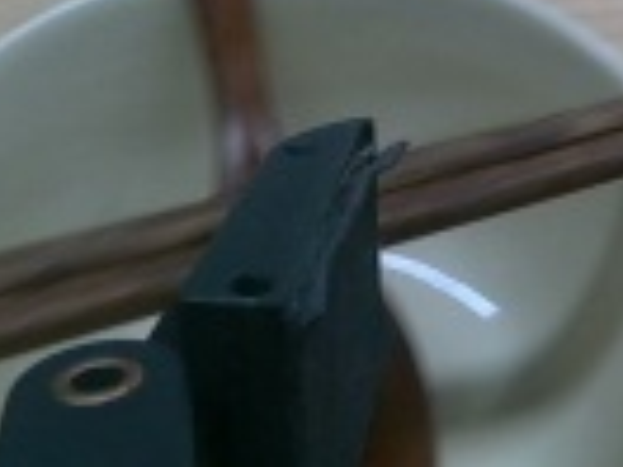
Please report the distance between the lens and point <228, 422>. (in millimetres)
75 mm
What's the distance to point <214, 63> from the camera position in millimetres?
162 mm
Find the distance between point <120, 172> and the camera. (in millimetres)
180 mm
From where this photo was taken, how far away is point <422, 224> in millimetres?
119 mm
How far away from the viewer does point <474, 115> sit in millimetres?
176 mm
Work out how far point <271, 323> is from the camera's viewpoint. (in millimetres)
73 mm
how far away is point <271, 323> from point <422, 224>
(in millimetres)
50 mm
